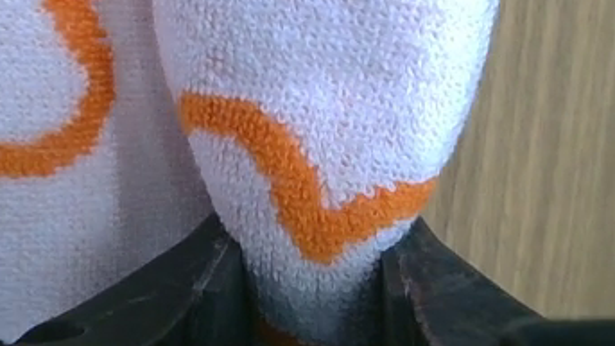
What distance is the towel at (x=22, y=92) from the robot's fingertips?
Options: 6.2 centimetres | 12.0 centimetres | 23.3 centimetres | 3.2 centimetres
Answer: 6.2 centimetres
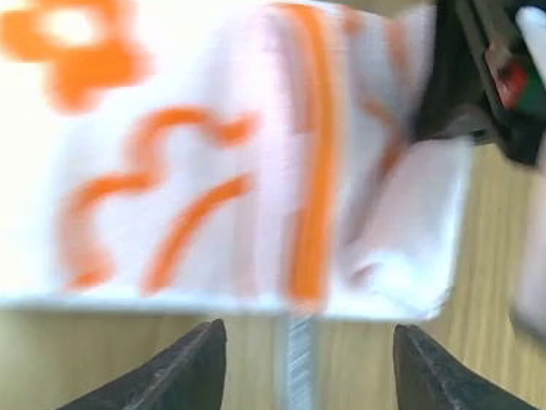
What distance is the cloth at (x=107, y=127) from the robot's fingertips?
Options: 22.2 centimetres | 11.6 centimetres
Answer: 11.6 centimetres
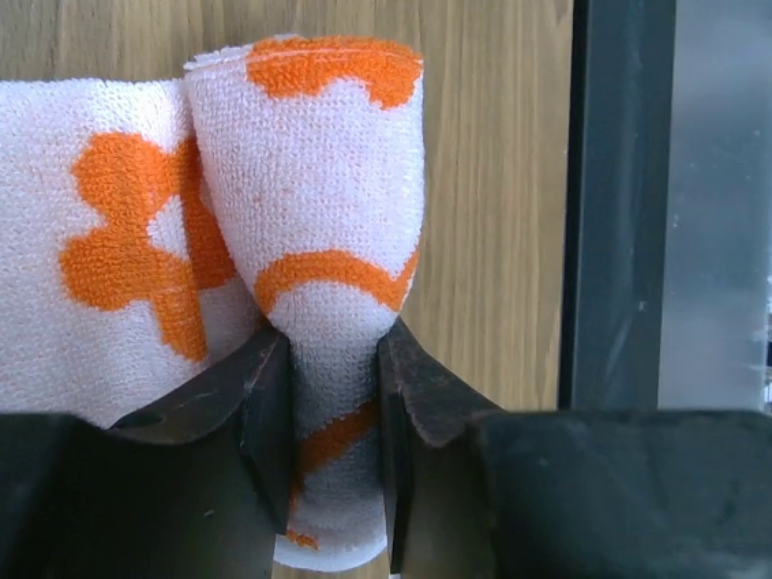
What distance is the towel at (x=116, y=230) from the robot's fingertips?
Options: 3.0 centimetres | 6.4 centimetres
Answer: 6.4 centimetres
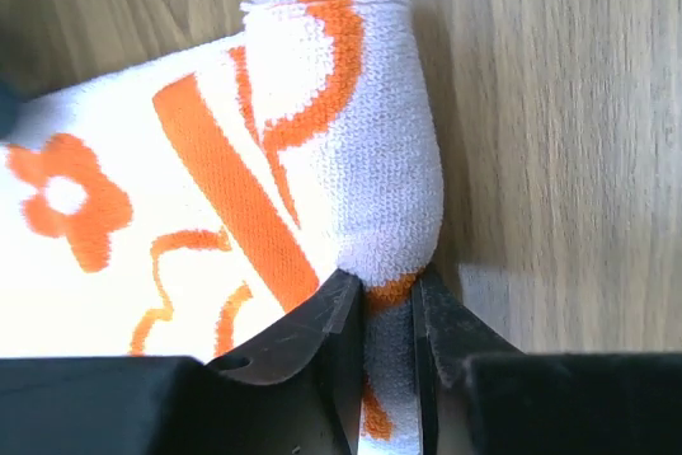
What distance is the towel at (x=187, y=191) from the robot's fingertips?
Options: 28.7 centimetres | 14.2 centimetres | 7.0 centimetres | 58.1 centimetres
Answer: 7.0 centimetres
